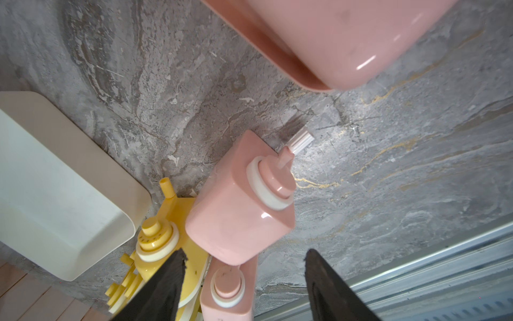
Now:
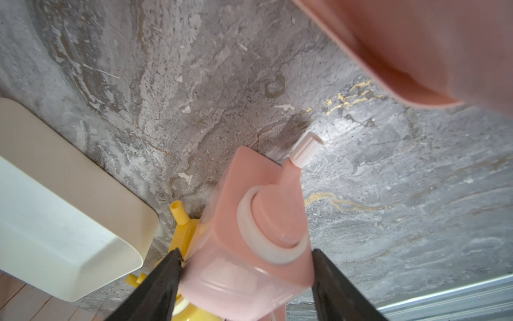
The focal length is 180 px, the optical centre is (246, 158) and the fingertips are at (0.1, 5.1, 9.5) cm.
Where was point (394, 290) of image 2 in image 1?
[355, 266]
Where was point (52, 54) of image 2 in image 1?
[73, 58]
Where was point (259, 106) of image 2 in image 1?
[227, 99]
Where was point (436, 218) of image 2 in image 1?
[375, 193]
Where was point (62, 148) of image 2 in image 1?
[75, 133]
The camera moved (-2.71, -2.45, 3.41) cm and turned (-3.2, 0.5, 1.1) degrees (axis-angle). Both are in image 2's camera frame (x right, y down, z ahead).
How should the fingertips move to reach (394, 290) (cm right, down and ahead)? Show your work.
Same point in image 1: (355, 266)
Lens distortion: small
With the camera's turn undone = (355, 266) rotated by (3.2, -0.5, -1.1) degrees = (351, 250)
Disparity in x = 351 - 394 = -43 px
Pixels from centre = 351 - 246 = 105 px
Depth = (focal length · move right - pixels from centre · move ahead) / disparity = (180 · (-2.71) - 105 · 3.41) / (-43) = (-487.8 - 358.05) / (-43) = -845.85 / (-43) = 19.7 cm
Right of the camera ≈ 16.3 cm
Down from the camera ≈ 13.5 cm
Offset = (right, down, depth) - fingertips = (16.3, 13.5, 19.7) - (0.1, 5.1, 9.5) = (16.2, 8.4, 10.2) cm
If I closed now, would that point be between the fingertips? no
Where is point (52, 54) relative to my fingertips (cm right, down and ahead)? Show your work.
Same point in image 1: (73, 58)
Lens distortion: small, but non-square pixels can throw off triangulation
Depth by eye ≈ 12.4 cm
Right of the camera ≈ -13.4 cm
Down from the camera ≈ -6.7 cm
Offset = (right, down, depth) - fingertips = (-13.4, -6.7, 12.4) - (0.1, 5.1, 9.5) = (-13.5, -11.8, 2.9) cm
If I closed now, would that point be between the fingertips? no
